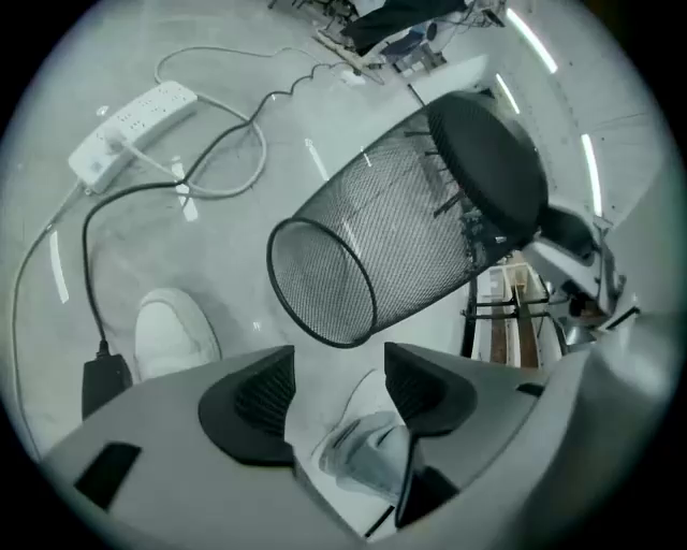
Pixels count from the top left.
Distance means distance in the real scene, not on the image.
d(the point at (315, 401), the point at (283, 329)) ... 173 mm.
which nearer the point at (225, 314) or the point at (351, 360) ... The point at (225, 314).
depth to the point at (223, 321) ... 197 mm.
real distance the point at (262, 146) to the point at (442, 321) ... 1172 mm.
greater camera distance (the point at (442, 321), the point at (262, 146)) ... The point at (442, 321).
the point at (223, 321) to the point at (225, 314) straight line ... 11 mm.
